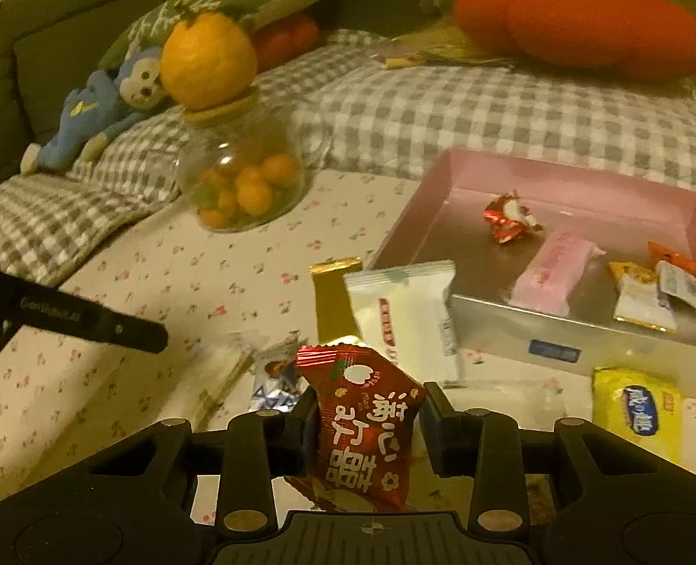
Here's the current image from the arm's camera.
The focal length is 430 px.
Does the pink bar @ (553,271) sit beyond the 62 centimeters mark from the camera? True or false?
False.
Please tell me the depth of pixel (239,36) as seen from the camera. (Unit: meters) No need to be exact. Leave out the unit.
0.36
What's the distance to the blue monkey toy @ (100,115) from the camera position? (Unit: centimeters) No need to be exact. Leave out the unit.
62
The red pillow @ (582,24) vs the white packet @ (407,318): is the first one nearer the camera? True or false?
False.
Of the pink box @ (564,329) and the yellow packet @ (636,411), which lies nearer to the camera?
yellow packet
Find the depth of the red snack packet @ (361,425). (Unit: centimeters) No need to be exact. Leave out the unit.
12
